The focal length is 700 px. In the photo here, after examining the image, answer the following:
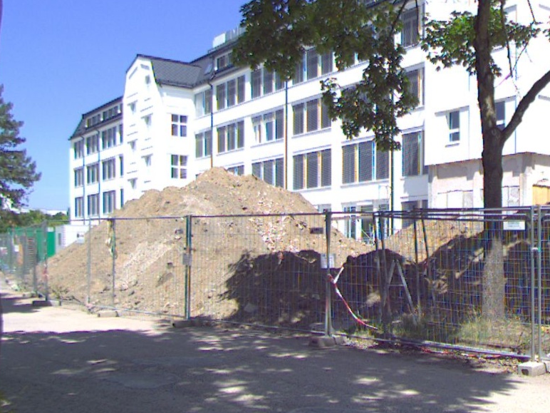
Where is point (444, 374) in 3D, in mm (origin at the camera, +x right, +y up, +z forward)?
(2005, -1899, 8004)

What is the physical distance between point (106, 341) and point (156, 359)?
1.81 meters

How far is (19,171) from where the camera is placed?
64.2m

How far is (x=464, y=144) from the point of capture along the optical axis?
35938 millimetres

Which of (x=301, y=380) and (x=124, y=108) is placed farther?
(x=124, y=108)

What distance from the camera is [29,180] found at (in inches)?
2693

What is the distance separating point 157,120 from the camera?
7119 centimetres

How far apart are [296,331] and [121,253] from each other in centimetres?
1020

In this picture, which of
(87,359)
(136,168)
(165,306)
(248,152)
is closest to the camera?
(87,359)

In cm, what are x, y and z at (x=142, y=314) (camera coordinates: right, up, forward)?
(-264, -212, 1459)

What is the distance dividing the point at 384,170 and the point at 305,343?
37347mm

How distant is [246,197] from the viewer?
24732 millimetres

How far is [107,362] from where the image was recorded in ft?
29.9

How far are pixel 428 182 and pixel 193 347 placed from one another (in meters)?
29.9

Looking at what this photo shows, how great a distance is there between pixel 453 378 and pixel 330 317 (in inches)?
196

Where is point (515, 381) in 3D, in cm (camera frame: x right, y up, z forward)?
(272, -189, 756)

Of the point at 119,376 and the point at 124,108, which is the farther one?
the point at 124,108

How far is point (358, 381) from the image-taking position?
7795 mm

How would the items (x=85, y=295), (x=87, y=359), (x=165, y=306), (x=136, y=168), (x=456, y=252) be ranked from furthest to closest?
(x=136, y=168) > (x=85, y=295) > (x=165, y=306) > (x=456, y=252) > (x=87, y=359)

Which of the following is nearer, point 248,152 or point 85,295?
point 85,295

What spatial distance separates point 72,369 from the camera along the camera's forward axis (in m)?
8.53

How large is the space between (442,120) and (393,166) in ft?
28.6

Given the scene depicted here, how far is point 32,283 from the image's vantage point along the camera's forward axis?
20995 millimetres
